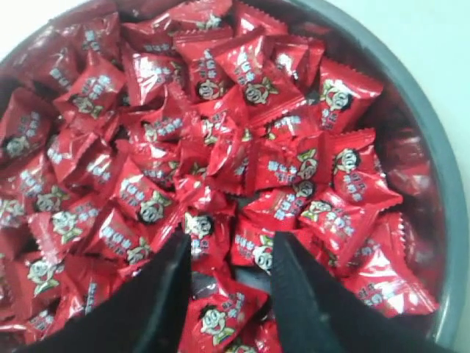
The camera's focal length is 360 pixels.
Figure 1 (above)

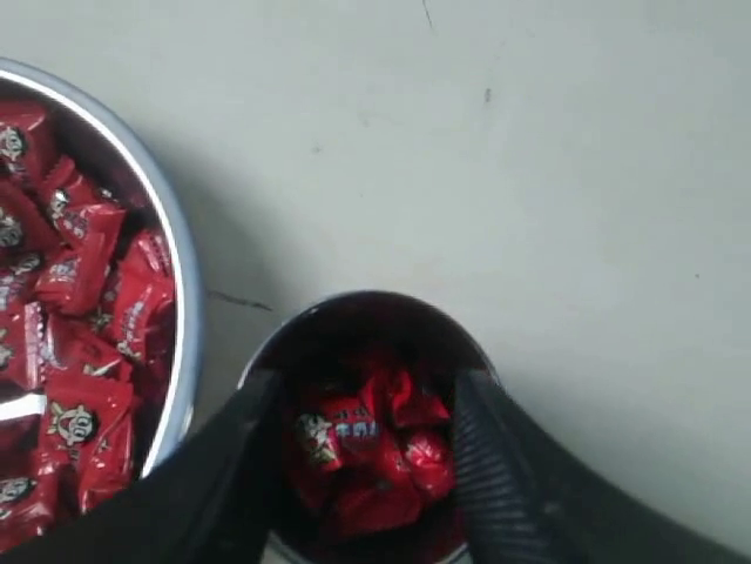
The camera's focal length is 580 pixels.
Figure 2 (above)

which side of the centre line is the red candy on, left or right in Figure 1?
right
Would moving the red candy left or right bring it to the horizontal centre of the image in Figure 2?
right
